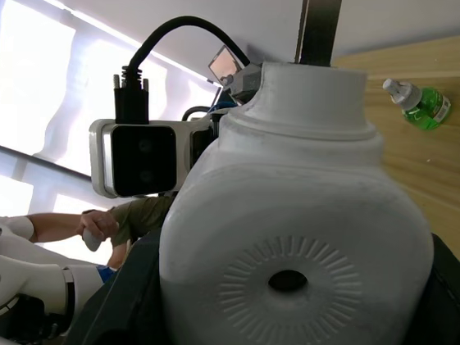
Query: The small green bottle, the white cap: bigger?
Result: small green bottle
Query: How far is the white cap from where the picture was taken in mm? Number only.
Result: 360
